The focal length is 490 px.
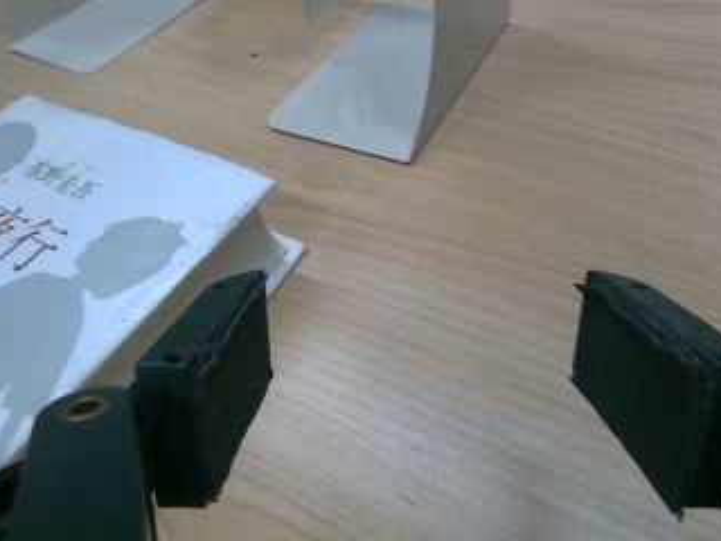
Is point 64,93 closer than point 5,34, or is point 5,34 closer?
point 64,93

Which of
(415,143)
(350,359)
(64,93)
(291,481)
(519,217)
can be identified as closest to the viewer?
(291,481)

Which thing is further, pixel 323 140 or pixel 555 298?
pixel 323 140

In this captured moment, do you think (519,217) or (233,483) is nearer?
(233,483)

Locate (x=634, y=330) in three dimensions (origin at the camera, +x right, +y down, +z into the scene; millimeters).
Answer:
(39, 9, 68)

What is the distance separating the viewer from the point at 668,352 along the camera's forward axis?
0.06 m

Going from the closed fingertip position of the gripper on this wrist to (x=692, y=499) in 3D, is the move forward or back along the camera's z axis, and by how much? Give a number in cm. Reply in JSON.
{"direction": "back", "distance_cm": 4.9}

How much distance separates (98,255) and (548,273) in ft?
0.49

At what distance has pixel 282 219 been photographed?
211 mm

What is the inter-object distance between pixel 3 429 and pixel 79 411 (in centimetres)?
7.5

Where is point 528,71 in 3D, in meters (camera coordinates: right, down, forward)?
(0.087, -0.103, 0.249)

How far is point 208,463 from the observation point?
0.07 metres

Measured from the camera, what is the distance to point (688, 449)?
0.201ft

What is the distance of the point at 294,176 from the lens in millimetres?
226

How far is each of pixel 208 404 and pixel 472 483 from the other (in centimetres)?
9.7

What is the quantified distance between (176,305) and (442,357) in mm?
85

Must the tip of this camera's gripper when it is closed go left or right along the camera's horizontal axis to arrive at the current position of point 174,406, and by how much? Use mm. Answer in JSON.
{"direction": "left", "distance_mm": 39}

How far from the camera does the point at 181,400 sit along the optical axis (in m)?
0.07

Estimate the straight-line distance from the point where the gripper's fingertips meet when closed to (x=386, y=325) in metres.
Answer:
0.06

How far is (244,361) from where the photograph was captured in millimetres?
83

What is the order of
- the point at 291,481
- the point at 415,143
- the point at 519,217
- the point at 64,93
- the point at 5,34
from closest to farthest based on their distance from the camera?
the point at 291,481
the point at 519,217
the point at 415,143
the point at 64,93
the point at 5,34

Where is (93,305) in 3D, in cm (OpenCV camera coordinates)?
(-7.5, 1.0, 14.0)

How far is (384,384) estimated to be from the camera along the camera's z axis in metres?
0.16

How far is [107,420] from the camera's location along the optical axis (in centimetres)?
6.4

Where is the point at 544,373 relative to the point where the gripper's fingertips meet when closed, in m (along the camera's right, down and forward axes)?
(0.045, 0.026, 0.043)

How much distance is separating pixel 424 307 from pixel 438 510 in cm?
6.7
